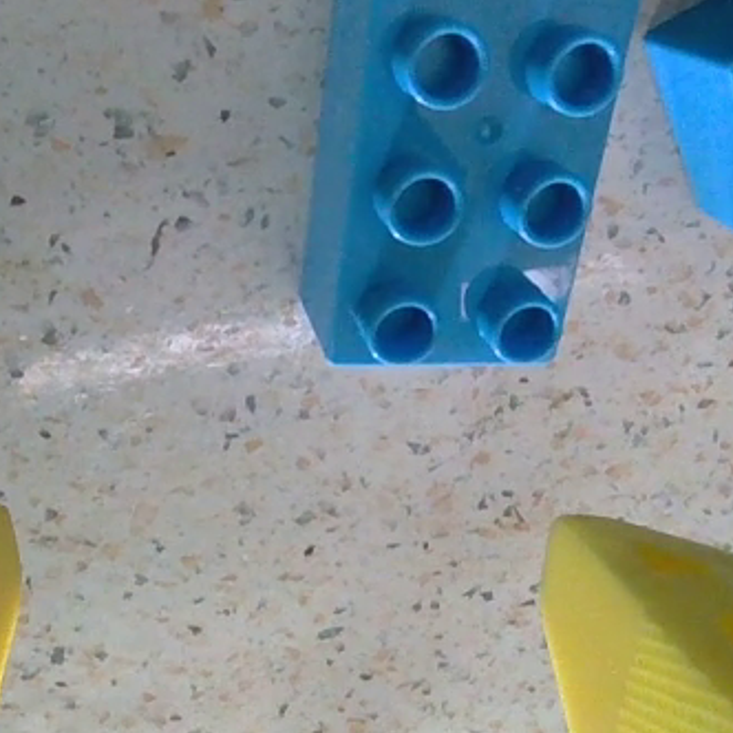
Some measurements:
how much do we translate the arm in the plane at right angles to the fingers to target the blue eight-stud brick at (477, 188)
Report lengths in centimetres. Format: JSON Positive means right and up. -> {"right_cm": 2.3, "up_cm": 3.2}
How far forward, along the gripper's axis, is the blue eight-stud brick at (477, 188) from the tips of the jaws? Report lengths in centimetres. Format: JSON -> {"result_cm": 2.7}
